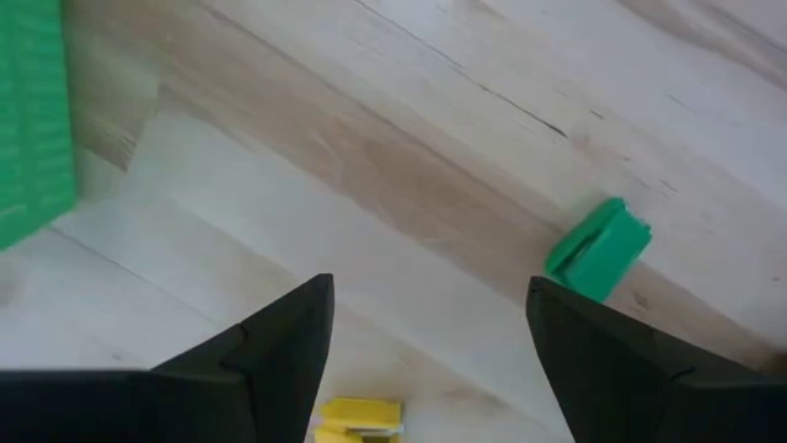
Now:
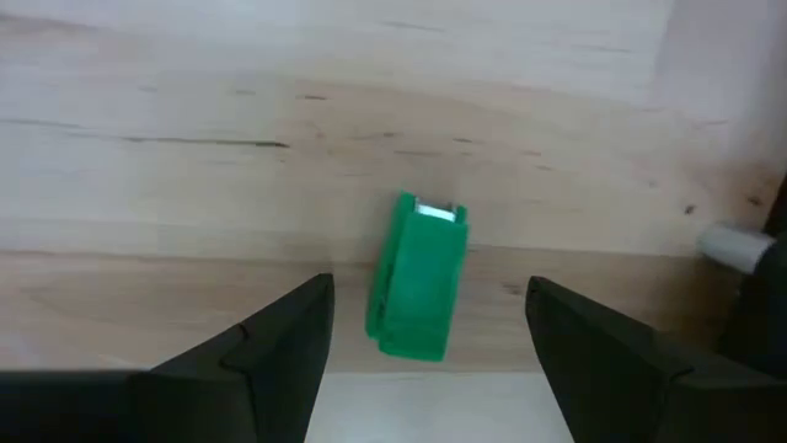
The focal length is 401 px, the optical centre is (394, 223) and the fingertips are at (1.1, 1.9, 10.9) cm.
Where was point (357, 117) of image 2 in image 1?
[615, 139]
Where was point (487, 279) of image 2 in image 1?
[627, 284]
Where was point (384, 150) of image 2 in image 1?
[618, 167]
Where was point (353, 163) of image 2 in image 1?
[595, 165]
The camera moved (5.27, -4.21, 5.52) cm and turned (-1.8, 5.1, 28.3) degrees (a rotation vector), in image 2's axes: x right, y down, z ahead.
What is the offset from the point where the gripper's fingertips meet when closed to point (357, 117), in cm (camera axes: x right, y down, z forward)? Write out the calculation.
Match in image 1: (615, 139)
Lens distortion: small
With the camera's turn undone = (615, 139) rotated by (1.8, -5.1, -28.3) degrees = (508, 46)
Disparity in x = 508 - 357 = 151 px
Pixels from centre = 508 - 394 = 114 px
Depth = (focal length * move right - pixels from centre * move ahead) / disparity = (401 * 5.27 - 114 * 5.52) / 151 = (2113.27 - 629.28) / 151 = 1483.99 / 151 = 9.8 cm
Right of the camera = (x - centre x) * depth / focal length = (357 - 394) * 9.8 / 401 = -0.9 cm
Down from the camera = (y - centre y) * depth / focal length = (117 - 223) * 9.8 / 401 = -2.6 cm
From the fingertips = (right, down, depth) - fingertips = (-0.9, -2.6, 9.8) - (1.1, 1.9, 10.9) = (-2.0, -4.5, -1.1) cm
If I closed now, would that point be between the fingertips? no
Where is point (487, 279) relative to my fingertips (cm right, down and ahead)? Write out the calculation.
Match in image 1: (627, 284)
Lens distortion: small
With the camera's turn undone = (627, 284) rotated by (1.8, -5.1, -28.3) degrees = (581, 165)
Disparity in y = 165 - 279 = -114 px
Pixels from centre = 165 - 223 = -58 px
Depth = (focal length * move down - pixels from centre * move ahead) / disparity = (401 * (-4.21) - (-58) * 5.52) / (-114) = (-1688.21 - (-320.16)) / (-114) = -1368.05 / (-114) = 12.0 cm
Right of the camera = (x - centre x) * depth / focal length = (487 - 394) * 12.0 / 401 = 2.8 cm
Down from the camera = (y - centre y) * depth / focal length = (279 - 223) * 12.0 / 401 = 1.7 cm
From the fingertips = (right, down, depth) - fingertips = (2.8, 1.7, 12.0) - (1.1, 1.9, 10.9) = (1.7, -0.2, 1.1) cm
If I closed now, would that point be between the fingertips? maybe
